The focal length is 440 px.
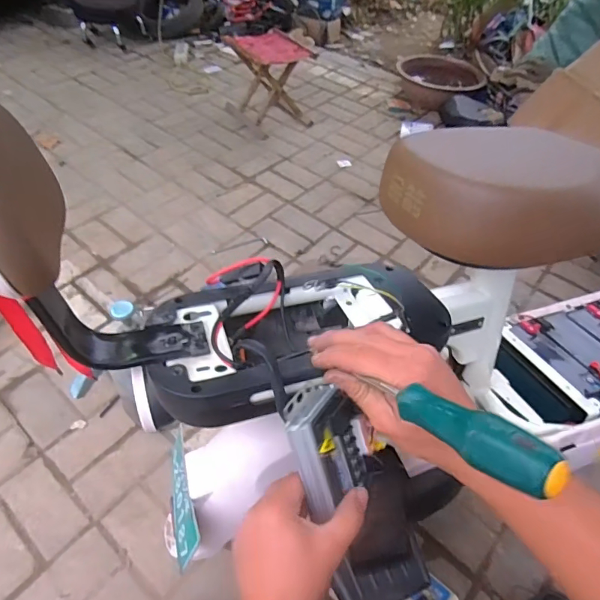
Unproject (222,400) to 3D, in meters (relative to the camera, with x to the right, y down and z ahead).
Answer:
(-0.073, 0.095, 0.411)

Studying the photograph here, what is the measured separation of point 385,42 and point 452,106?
3.347ft

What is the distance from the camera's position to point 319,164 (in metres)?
1.620

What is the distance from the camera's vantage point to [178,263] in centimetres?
126.7

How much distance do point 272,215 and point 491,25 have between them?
135.7 cm

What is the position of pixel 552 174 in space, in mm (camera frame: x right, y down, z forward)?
(275, -137, 475)

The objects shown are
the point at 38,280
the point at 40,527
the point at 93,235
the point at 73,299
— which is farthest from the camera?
the point at 93,235

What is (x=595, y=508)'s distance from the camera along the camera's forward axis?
0.275 m

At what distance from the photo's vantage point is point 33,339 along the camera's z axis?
1.395 feet

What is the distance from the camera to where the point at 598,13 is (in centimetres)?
148.5

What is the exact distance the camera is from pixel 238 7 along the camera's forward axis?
2.327 metres

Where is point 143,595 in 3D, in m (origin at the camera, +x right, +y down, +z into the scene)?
(-0.271, 0.514, 0.757)

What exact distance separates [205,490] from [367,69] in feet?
7.040

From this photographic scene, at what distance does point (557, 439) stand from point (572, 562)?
399mm

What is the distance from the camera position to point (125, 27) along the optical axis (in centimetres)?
218.3

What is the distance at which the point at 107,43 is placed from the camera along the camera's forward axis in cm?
215.0

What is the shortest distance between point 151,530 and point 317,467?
617 mm

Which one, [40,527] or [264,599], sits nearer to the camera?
[264,599]

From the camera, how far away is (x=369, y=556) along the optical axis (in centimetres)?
58.1

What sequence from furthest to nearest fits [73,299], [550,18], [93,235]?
[550,18] > [93,235] > [73,299]

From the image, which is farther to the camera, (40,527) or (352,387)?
(40,527)

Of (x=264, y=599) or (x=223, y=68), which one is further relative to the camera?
(x=223, y=68)

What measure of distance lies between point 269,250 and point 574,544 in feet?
3.655
